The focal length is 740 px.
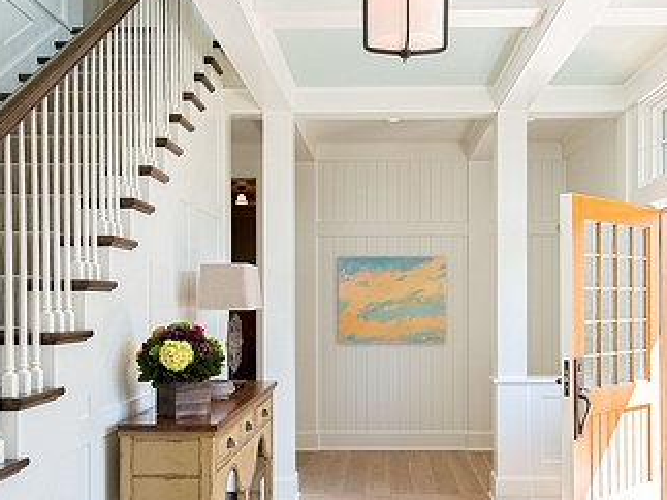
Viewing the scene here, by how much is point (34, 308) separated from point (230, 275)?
1.70 meters

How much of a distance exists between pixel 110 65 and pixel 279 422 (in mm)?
2826

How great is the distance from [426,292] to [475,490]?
2211 millimetres

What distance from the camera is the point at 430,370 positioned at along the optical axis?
23.2 feet

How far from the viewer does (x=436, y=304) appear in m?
7.11

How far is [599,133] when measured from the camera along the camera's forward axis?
6.18 metres

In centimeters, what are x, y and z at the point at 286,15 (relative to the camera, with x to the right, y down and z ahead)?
(-23, -118, 396)

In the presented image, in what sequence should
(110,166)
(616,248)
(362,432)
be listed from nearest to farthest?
(110,166) → (616,248) → (362,432)

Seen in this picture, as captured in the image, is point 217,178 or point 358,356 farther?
point 358,356

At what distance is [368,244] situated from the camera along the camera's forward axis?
722 cm

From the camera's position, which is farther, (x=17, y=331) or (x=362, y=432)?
(x=362, y=432)

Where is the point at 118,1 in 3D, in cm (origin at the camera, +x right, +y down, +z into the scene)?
(-94, -109, 349)

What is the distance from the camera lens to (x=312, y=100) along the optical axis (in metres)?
5.46

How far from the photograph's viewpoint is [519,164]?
5.29 metres

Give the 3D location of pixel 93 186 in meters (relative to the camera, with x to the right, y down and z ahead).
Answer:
(-0.96, -0.24, 3.10)

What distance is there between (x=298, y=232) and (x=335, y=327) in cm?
99

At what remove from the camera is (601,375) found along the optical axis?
14.2ft

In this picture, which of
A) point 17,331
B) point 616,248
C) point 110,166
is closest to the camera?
point 17,331

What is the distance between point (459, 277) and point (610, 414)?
2990 millimetres

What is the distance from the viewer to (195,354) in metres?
3.28

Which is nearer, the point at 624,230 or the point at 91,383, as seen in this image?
the point at 91,383

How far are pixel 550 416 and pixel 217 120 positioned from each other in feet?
10.2

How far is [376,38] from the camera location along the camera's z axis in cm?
302
